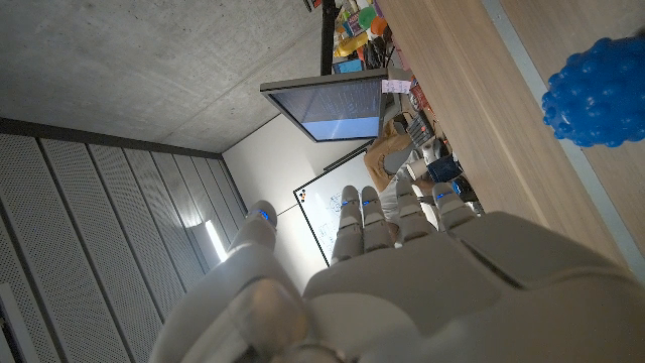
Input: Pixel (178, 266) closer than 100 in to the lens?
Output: Yes.
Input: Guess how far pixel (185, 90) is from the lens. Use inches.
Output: 57.4 in.
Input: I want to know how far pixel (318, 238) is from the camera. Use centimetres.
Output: 208.6 cm.
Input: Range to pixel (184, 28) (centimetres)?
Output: 110.2 cm.
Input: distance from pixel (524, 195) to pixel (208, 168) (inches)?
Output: 94.7 in.
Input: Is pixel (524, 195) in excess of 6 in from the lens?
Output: Yes.
